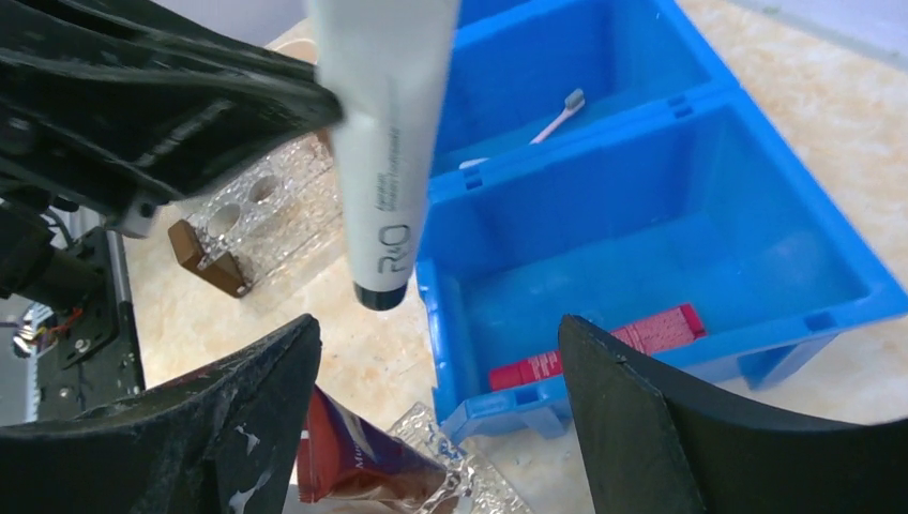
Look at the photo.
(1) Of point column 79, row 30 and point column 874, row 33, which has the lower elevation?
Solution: Point column 874, row 33
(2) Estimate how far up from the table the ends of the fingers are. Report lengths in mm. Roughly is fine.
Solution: 211 mm
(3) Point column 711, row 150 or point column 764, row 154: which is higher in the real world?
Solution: Point column 764, row 154
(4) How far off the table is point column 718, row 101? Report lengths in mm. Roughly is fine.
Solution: 114 mm
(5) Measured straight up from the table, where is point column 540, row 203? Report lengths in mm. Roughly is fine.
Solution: 76 mm
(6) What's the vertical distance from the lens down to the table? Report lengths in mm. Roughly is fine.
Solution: 342 mm
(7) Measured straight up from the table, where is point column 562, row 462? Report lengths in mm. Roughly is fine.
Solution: 0 mm
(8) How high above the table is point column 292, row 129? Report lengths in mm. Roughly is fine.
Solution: 248 mm
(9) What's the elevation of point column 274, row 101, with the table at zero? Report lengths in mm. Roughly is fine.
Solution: 261 mm
